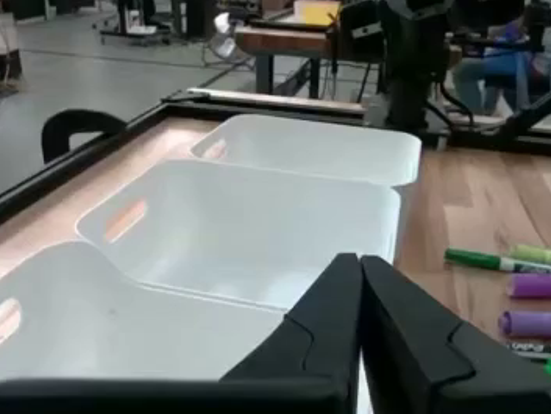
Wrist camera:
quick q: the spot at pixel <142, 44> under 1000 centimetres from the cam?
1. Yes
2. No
1.
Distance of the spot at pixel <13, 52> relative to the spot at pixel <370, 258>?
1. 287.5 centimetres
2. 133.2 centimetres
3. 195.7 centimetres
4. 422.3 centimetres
4.
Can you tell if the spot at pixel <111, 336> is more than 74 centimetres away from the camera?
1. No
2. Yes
1.
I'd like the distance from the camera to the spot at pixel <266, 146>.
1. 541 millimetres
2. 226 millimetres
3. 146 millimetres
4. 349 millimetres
1.
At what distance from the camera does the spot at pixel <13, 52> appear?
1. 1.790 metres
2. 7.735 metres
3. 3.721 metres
3.
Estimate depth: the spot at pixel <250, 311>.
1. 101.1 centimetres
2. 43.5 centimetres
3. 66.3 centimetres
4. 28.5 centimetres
4.
